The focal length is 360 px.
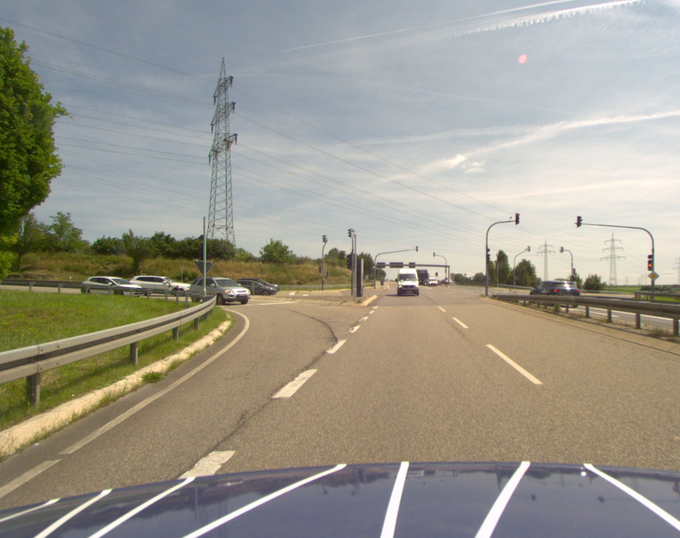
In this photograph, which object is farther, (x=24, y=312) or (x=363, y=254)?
(x=363, y=254)

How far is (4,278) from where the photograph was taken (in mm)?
11499

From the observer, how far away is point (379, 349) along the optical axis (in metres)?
8.58

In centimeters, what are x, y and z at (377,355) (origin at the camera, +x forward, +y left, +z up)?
(783, -88, -192)

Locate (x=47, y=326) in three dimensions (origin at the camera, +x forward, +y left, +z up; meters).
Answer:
(11.39, 7.78, -1.61)

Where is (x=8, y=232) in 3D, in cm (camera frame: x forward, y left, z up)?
(1171, 881, 96)

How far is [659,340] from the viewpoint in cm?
675

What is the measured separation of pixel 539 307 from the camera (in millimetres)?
14607

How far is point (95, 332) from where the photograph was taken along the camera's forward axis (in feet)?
37.3

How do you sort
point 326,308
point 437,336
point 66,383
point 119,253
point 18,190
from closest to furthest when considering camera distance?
1. point 66,383
2. point 437,336
3. point 18,190
4. point 326,308
5. point 119,253

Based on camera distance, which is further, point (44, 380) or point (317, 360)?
point (317, 360)

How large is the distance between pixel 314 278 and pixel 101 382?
5859cm

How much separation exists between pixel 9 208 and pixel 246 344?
23.3 feet

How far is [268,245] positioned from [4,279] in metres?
59.4

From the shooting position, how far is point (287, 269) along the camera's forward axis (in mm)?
65018

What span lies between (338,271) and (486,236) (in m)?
48.0

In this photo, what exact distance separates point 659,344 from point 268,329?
37.0ft

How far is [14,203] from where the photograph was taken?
11.2m

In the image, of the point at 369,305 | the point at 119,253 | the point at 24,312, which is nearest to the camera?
the point at 24,312

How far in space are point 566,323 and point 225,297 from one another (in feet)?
60.3

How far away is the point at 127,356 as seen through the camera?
21.3 ft

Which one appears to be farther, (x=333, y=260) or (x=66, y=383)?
(x=333, y=260)

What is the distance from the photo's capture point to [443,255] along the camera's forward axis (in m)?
67.1
